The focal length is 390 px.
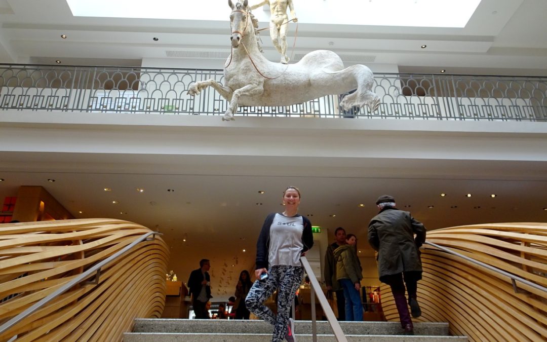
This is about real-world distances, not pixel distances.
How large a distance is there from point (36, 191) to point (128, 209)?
2.57m

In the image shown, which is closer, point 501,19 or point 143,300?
point 143,300

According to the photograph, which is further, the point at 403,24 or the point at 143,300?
the point at 403,24

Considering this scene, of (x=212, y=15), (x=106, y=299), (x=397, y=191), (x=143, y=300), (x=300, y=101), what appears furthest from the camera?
(x=212, y=15)

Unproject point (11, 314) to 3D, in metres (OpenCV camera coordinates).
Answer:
(-1.67, 0.91, 2.49)

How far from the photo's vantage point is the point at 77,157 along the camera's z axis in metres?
7.95

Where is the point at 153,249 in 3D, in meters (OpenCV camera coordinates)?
(-1.80, 1.17, 5.84)

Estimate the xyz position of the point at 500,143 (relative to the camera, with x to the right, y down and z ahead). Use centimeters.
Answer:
(472, -57, 812)

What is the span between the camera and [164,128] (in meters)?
7.76

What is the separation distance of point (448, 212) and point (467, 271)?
7849 mm

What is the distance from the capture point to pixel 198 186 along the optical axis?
968 cm

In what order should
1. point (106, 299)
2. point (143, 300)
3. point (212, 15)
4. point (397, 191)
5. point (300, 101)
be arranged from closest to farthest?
point (106, 299) < point (143, 300) < point (300, 101) < point (397, 191) < point (212, 15)

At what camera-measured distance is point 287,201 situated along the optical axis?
3.89 metres

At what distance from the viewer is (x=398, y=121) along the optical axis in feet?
25.8

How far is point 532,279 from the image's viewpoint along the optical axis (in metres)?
3.42

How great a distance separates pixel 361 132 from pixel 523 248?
4.65m

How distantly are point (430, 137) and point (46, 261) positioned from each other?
23.8 ft

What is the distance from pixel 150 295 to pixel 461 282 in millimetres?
4140

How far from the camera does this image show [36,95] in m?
8.26

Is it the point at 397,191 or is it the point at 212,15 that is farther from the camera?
the point at 212,15

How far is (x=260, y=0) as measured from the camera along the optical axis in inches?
349

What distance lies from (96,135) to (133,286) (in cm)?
416

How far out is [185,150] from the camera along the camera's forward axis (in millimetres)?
7773
